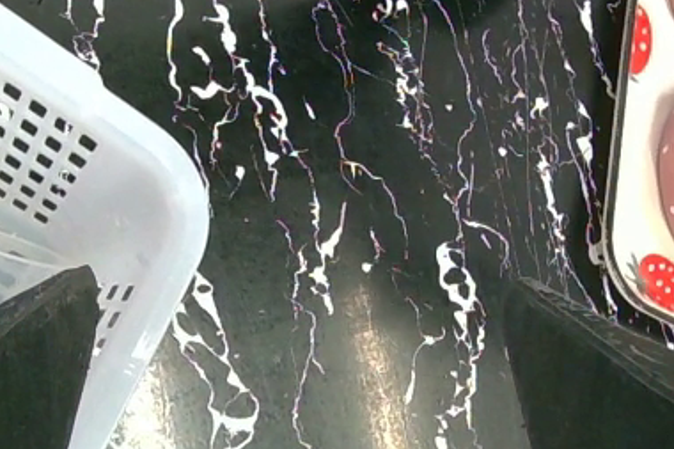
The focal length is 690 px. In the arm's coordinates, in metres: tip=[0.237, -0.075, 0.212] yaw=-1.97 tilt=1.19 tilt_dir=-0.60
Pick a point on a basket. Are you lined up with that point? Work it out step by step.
Basket: at (22, 148)
Spot straight below the gripper: (177, 326)
Offset right in the image ≈ -0.054 m
Offset up in the image ≈ 0.072 m
Image right, in the arm's axes = (cos(yaw), sin(yaw)) = (cos(-1.97), sin(-1.97)) = (-0.389, -0.921)
Image up, in the arm's axes = (-sin(yaw), cos(yaw)) = (0.921, -0.389)
Move = offset right × image right + offset up × image up = -0.054 × (-0.389, -0.921) + 0.072 × (0.921, -0.389) = (0.087, 0.022) m
Goal = tip + move = (0.237, -0.075) + (0.087, 0.022) = (0.324, -0.053) m
Distance to move = √(0.087² + 0.022²) = 0.090 m
Lined up (within 0.02 m)? 0.090 ≥ 0.02, so no
